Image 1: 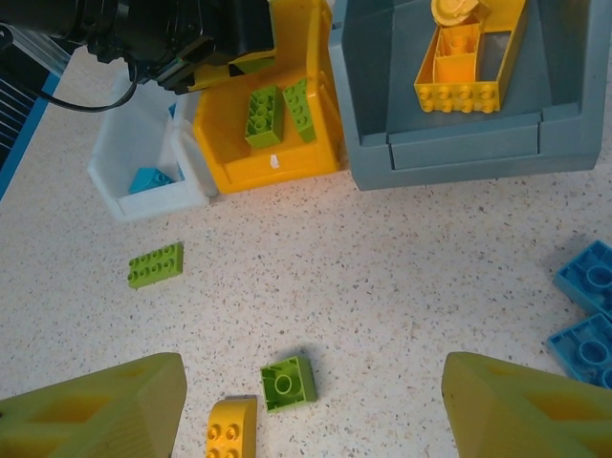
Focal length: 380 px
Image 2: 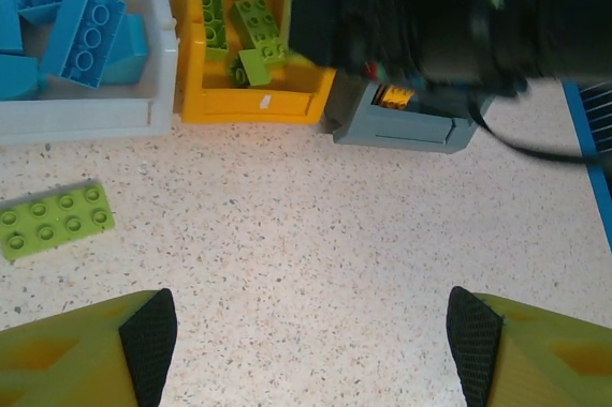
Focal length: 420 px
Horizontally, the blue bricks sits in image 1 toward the right.
